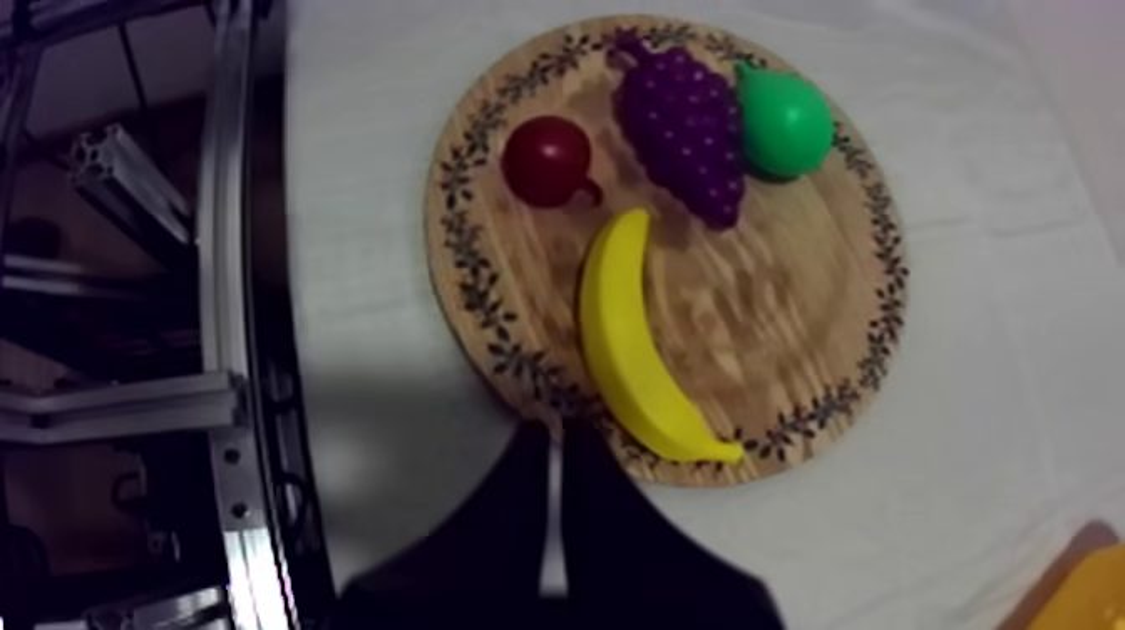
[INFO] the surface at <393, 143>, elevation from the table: 0.0 centimetres
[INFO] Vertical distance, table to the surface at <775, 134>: 3.9 centimetres
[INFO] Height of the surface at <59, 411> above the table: 3.1 centimetres
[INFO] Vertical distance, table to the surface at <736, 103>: 3.9 centimetres
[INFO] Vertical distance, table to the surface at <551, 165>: 3.3 centimetres
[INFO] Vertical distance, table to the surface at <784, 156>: 3.2 centimetres
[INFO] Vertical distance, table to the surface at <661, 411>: 3.9 centimetres
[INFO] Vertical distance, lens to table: 33.4 centimetres
